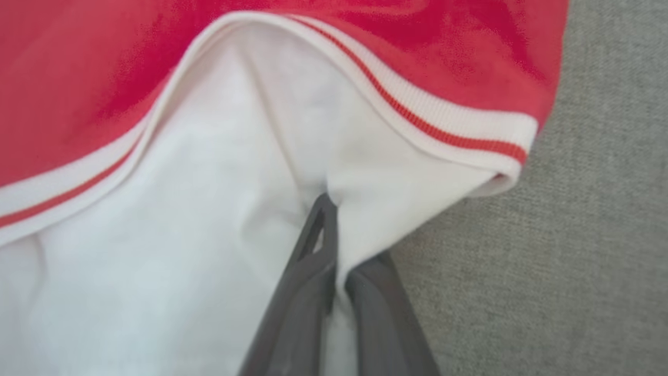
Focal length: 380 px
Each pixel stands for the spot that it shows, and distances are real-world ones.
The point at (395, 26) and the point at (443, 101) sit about 1.0 inches from each other.
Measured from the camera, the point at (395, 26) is 4.0 inches away.
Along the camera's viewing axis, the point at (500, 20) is 3.8 inches out.
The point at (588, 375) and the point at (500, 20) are 3.9 inches apart.
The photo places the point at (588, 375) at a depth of 4.0 inches.
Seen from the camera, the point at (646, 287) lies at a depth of 3.9 inches.
